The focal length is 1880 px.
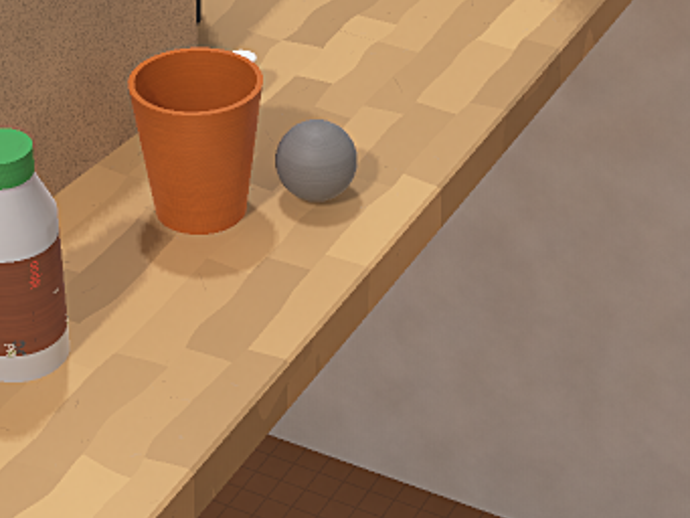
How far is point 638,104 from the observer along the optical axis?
1.663 meters

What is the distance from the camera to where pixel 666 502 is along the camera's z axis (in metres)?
1.893

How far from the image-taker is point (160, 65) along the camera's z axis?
37.61 inches

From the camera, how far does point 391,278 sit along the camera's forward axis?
3.177 feet
